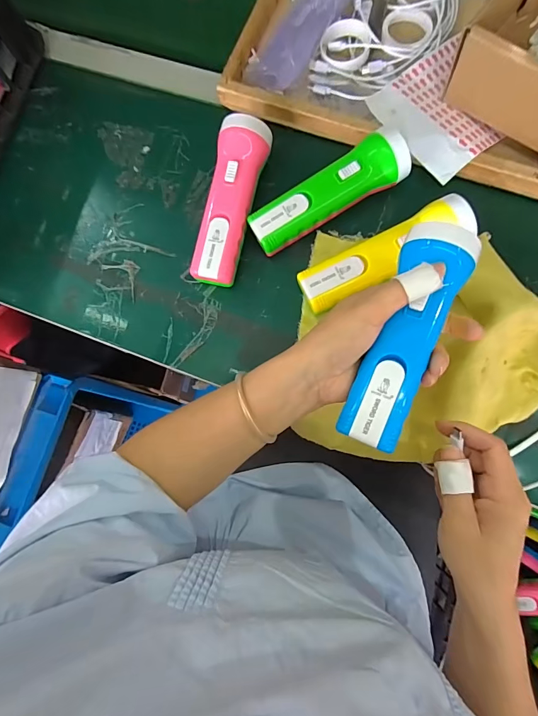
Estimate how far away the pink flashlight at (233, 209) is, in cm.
38.3
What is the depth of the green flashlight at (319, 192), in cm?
37.1
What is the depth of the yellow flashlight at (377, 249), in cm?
35.4
